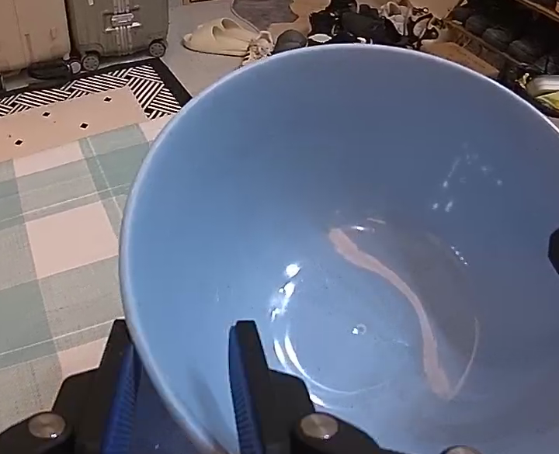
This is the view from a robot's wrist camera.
I need to know: is the spot at pixel column 303, row 39 nearer the camera than the spot at pixel column 281, row 192 is?
A. Yes B. No
-> B. No
what's the real distance the spot at pixel column 196, row 51 to the spot at pixel column 281, row 192
A. 96.2 cm B. 46.5 cm C. 412.0 cm D. 199.1 cm
-> D. 199.1 cm
Which one is deeper in the image, the spot at pixel column 260, row 303 or the spot at pixel column 144, row 304?
A. the spot at pixel column 144, row 304 B. the spot at pixel column 260, row 303
-> B. the spot at pixel column 260, row 303
For this photo, is the spot at pixel column 117, row 292 or the spot at pixel column 196, row 51 closer to the camera?
A. the spot at pixel column 117, row 292 B. the spot at pixel column 196, row 51
-> A. the spot at pixel column 117, row 292
What is the distance between the camera and the spot at pixel column 75, row 152?
A. 59.7 cm B. 29.7 cm
-> A. 59.7 cm
Judging from the image, how far is the spot at pixel column 144, row 304 from the spot at pixel column 75, row 152?
A. 53.6 cm B. 155.7 cm C. 91.4 cm D. 265.5 cm
-> A. 53.6 cm
